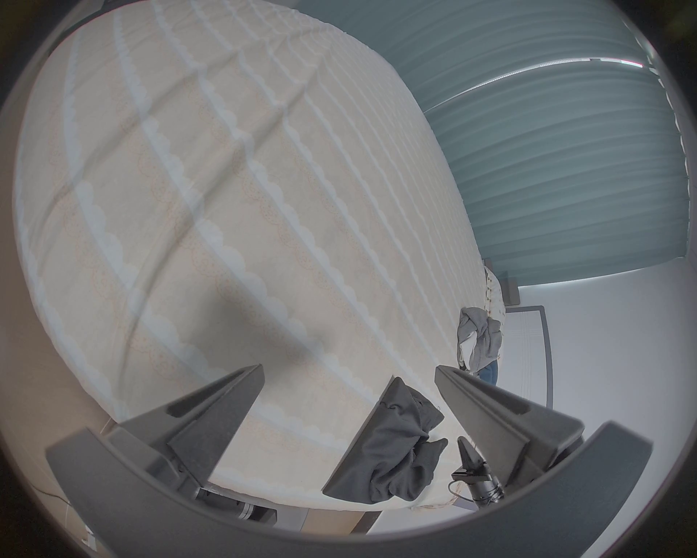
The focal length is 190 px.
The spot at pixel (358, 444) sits 0.20m from the camera.
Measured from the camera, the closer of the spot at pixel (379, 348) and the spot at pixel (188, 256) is the spot at pixel (188, 256).
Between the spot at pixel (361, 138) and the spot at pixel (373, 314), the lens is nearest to the spot at pixel (373, 314).
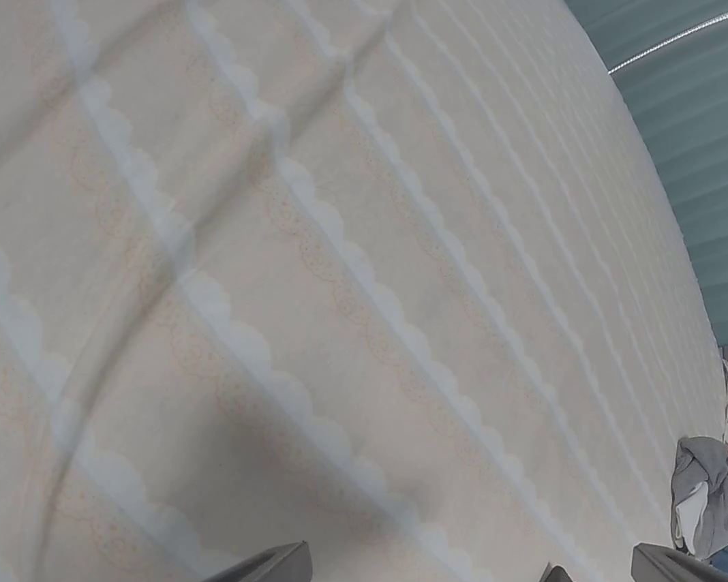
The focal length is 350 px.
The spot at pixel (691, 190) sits 1.01m from the camera.
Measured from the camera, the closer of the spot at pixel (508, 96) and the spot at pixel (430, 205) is the spot at pixel (430, 205).
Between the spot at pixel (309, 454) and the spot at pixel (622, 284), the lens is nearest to the spot at pixel (309, 454).
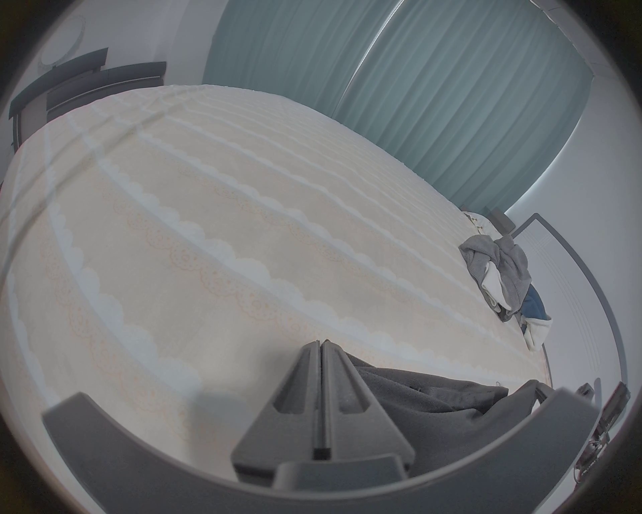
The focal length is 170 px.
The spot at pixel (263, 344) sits 0.09m from the camera.
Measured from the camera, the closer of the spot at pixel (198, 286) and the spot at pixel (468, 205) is the spot at pixel (198, 286).
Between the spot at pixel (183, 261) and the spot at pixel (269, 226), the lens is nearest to the spot at pixel (183, 261).
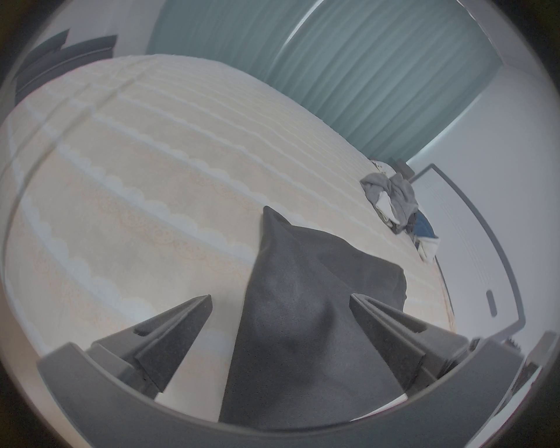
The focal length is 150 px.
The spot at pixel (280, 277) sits 0.12m from the camera.
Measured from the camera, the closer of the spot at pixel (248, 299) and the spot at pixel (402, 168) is the spot at pixel (248, 299).
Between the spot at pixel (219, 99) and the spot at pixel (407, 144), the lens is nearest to the spot at pixel (219, 99).
